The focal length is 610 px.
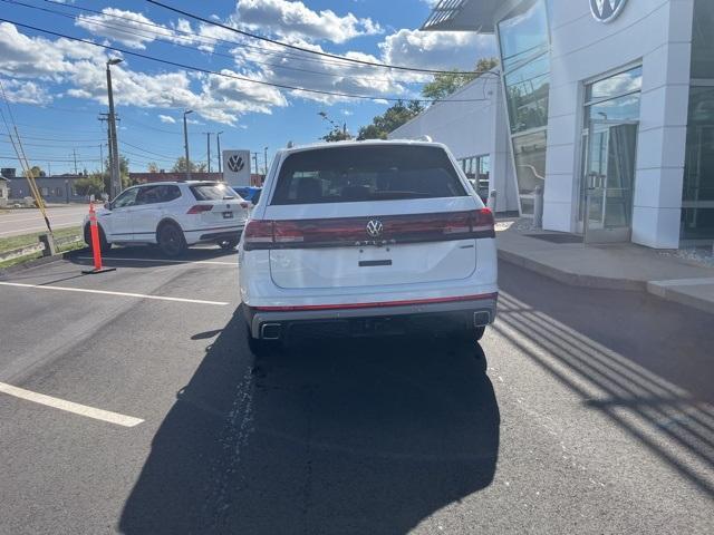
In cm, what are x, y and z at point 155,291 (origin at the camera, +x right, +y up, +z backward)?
(-305, -36, -916)

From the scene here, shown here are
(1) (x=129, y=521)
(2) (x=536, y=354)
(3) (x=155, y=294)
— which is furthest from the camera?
(3) (x=155, y=294)

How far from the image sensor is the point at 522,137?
63.4 ft

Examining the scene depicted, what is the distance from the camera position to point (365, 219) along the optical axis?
4.22 metres

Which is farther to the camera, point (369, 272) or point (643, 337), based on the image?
point (643, 337)

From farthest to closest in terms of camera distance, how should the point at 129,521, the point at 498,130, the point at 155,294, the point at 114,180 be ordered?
the point at 114,180 → the point at 498,130 → the point at 155,294 → the point at 129,521

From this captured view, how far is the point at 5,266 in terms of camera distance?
38.4ft

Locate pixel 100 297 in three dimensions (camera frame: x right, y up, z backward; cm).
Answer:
(-373, -43, -883)

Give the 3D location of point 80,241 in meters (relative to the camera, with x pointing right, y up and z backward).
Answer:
(-7.51, 0.71, -16.47)

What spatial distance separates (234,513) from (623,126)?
38.6 feet

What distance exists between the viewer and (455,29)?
2325 centimetres

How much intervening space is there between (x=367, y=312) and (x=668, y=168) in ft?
29.6

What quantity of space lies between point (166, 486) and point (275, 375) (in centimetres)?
184

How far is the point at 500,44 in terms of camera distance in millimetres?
20188

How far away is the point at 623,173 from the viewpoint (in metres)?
12.5

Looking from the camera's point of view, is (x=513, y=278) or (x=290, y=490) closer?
(x=290, y=490)

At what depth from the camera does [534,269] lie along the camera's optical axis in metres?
10.1

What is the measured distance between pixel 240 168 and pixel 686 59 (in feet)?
62.1

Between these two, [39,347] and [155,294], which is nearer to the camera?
[39,347]

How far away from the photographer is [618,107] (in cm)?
1291

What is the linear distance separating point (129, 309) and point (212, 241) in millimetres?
5747

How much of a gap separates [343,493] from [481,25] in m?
22.4

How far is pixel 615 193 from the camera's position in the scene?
12.5m
